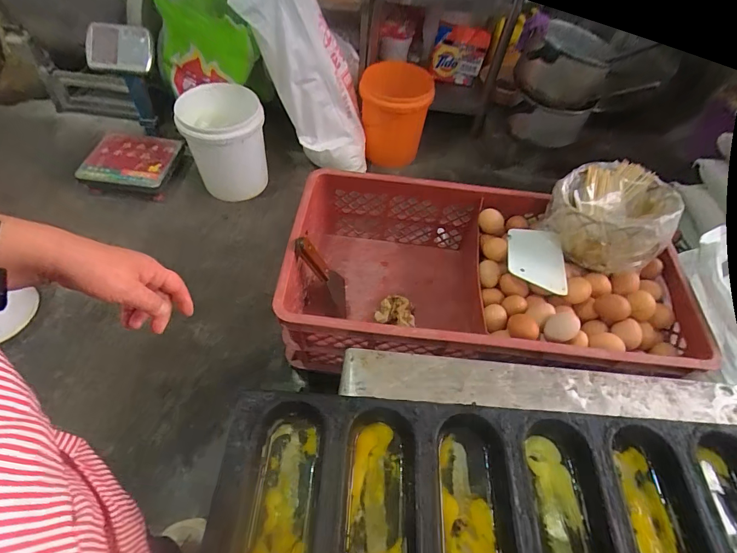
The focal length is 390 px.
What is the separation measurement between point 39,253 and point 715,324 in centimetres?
89.2

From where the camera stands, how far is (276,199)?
5.195 ft

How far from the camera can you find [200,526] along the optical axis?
979 mm

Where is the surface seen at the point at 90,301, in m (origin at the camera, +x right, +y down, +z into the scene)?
(-0.983, 0.088, 1.392)

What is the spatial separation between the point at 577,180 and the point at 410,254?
345 millimetres

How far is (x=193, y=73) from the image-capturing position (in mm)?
1464

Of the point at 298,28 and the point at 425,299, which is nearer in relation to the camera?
the point at 425,299

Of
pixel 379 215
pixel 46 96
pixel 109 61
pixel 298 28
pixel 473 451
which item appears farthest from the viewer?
pixel 46 96

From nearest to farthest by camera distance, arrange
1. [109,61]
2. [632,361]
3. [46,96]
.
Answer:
1. [632,361]
2. [109,61]
3. [46,96]

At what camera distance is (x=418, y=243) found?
0.880 metres

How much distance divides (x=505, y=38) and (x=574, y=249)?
1841mm

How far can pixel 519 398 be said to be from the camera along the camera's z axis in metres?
0.500

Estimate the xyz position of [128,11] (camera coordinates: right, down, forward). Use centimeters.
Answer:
(-90.1, -99.3, 147.8)

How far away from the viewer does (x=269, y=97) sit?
5.124ft

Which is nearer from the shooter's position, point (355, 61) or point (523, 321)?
point (523, 321)

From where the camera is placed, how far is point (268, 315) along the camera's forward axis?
53.24 inches

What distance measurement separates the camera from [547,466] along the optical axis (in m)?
0.445

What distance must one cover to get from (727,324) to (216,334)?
1280 mm

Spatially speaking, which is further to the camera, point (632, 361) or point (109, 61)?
point (109, 61)

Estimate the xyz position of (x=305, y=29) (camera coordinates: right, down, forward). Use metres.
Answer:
(-0.186, -0.725, 1.156)

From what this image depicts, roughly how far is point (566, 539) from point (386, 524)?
0.185m

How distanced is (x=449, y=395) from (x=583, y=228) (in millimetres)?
357

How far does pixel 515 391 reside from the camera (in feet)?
1.660
